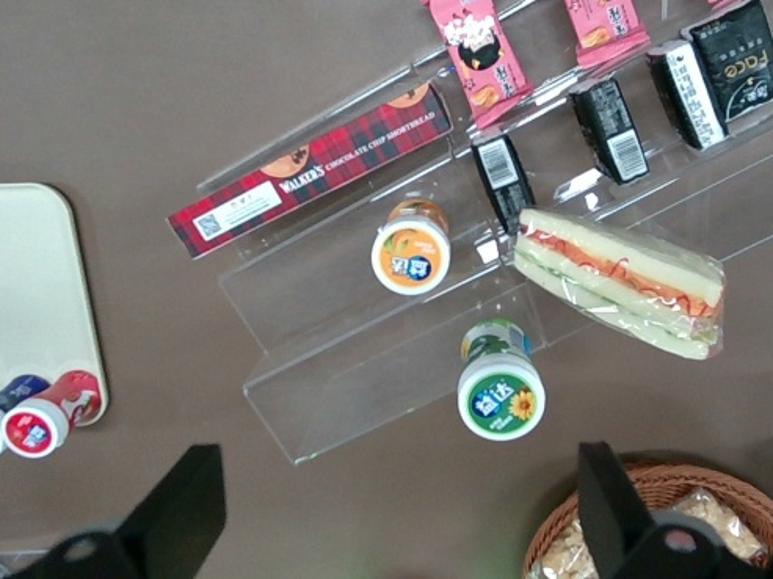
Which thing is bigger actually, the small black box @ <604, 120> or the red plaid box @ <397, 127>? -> the red plaid box
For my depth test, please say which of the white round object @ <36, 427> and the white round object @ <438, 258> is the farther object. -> the white round object @ <36, 427>
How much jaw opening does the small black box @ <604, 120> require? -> 3.4cm
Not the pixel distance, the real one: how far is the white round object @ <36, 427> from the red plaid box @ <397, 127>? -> 45.1cm
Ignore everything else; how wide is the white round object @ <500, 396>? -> 5.4cm
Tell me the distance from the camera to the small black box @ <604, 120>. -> 41.9cm
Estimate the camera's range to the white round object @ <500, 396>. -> 37.9cm
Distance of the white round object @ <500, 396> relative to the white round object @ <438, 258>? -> 10.3cm
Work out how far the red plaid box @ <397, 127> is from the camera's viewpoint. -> 45.8cm
